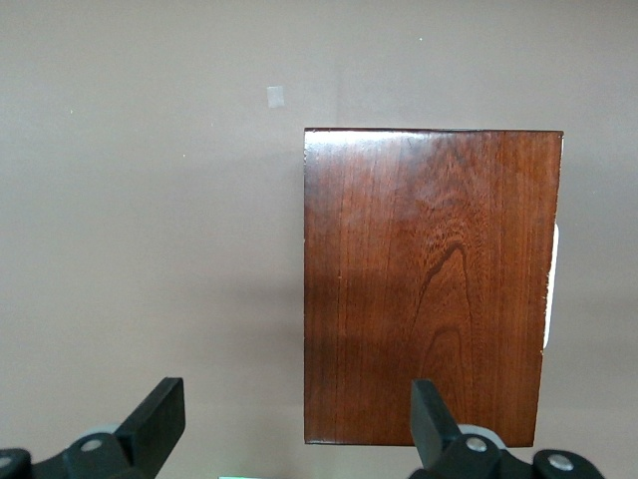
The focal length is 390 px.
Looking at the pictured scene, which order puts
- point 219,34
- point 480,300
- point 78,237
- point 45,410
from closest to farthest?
point 480,300, point 219,34, point 78,237, point 45,410

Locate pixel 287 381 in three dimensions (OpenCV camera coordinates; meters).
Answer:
(-0.057, 0.229, 0.641)

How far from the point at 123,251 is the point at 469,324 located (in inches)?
20.67

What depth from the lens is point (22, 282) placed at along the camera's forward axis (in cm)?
62.7

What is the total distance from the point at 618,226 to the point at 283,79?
563mm

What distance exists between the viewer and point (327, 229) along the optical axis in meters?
0.395

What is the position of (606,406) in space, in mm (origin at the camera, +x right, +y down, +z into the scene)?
(469, 268, 632)

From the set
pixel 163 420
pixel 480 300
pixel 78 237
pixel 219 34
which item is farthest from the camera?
pixel 78 237

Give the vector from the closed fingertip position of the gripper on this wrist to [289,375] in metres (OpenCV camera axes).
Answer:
(-0.044, 0.156, 0.475)

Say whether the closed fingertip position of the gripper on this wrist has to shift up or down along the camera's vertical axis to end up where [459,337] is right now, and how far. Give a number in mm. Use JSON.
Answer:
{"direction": "down", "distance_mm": 38}

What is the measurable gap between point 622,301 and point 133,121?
820 mm

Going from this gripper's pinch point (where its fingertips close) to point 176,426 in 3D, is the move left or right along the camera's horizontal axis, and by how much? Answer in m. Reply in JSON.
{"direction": "left", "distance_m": 0.044}

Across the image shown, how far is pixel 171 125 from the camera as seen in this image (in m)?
0.590

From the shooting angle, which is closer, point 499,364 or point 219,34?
point 499,364

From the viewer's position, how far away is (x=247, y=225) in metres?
0.609

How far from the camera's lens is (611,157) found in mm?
581

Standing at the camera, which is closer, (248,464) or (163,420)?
(163,420)

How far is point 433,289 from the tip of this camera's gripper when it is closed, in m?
0.270

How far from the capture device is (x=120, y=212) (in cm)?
61.0

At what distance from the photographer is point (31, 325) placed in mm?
637

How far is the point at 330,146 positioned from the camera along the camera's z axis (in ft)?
1.260

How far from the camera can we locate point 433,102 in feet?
1.896

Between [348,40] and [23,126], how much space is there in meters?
0.516

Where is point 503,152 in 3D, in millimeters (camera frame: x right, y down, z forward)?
(181, -91, 382)

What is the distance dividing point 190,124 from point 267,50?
0.160 metres

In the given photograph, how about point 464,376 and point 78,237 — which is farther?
point 78,237

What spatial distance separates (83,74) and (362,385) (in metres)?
0.601
